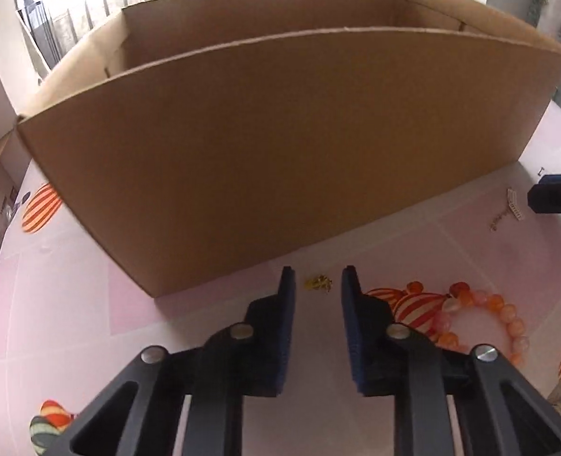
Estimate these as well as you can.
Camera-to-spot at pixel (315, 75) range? 2.7 in
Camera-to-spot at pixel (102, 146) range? 2.5 in
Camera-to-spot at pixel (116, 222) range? 3.4 in
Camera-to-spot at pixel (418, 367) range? 2.4 in
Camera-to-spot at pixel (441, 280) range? 5.0 in
